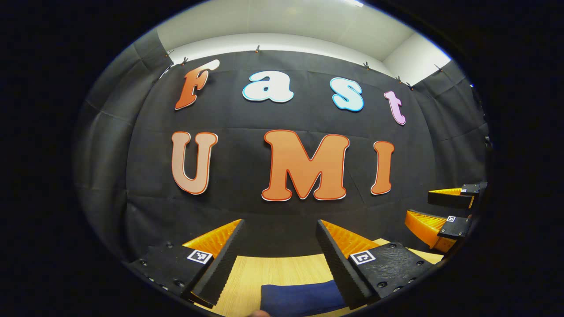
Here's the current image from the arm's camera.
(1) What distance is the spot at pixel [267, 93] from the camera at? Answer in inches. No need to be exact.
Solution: 22 in.
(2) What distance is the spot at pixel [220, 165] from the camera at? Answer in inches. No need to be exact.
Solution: 20 in.
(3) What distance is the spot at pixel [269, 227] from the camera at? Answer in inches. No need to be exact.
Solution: 20 in.
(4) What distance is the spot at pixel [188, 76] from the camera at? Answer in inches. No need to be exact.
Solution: 21 in.
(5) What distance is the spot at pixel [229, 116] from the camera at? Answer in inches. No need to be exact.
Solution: 21 in.
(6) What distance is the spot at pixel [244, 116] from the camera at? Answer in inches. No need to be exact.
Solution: 21 in.
